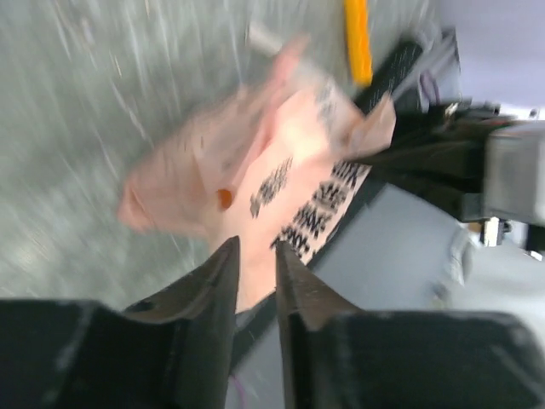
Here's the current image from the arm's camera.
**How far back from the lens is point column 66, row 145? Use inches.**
10.3 in

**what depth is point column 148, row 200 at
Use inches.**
10.8 in

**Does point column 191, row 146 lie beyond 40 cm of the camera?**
no

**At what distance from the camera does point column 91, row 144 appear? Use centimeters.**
27.4 cm

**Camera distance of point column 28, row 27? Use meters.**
0.237 m

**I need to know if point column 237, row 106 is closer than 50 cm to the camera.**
yes

